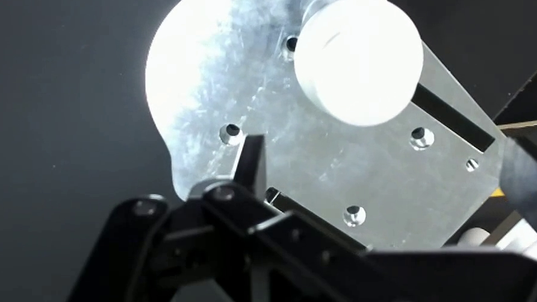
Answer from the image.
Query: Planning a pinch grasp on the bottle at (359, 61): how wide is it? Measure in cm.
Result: 5.4 centimetres.
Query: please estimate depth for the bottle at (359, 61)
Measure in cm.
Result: 16.7 centimetres.
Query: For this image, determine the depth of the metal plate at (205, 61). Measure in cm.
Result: 26.9 centimetres.
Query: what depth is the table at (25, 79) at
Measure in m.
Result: 0.298 metres.
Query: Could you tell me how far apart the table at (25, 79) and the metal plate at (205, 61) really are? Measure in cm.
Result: 13.1 centimetres.
